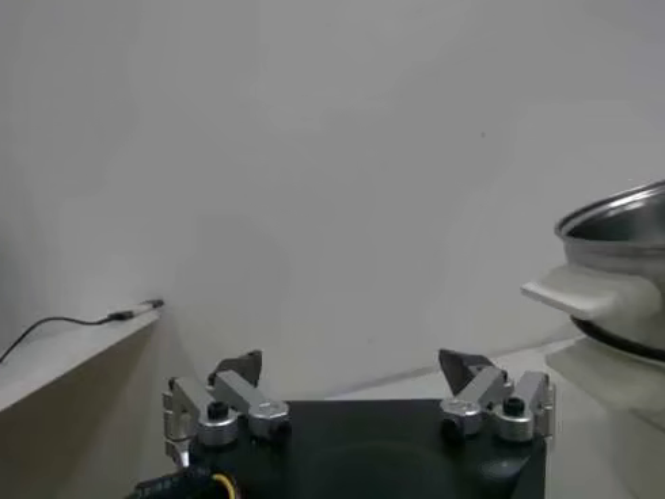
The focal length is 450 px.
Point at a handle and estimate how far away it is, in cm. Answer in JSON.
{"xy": [597, 294], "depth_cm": 25.9}
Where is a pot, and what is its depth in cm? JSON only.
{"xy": [654, 286], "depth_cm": 24.4}
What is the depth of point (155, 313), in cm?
67.9
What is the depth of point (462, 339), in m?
0.676
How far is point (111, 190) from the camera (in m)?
0.688
